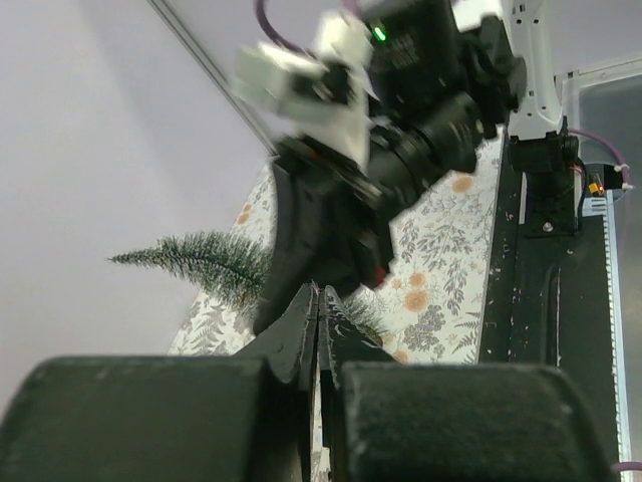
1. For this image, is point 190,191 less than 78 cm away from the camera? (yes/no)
no
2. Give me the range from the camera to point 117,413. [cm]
approximately 3.1 cm
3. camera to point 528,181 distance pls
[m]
approximately 0.631 m
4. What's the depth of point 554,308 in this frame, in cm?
approximately 54.3 cm
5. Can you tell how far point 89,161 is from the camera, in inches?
approximately 31.6 in
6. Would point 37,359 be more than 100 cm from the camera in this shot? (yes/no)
no
